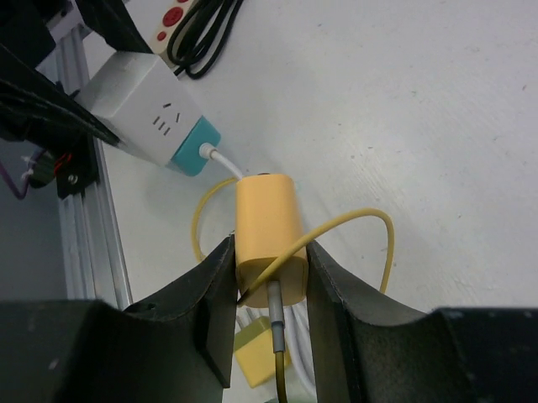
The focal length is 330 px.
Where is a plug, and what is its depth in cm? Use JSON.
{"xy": [135, 96], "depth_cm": 22.3}
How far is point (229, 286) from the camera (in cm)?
11.3
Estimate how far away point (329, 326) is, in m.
0.085
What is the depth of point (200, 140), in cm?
27.7
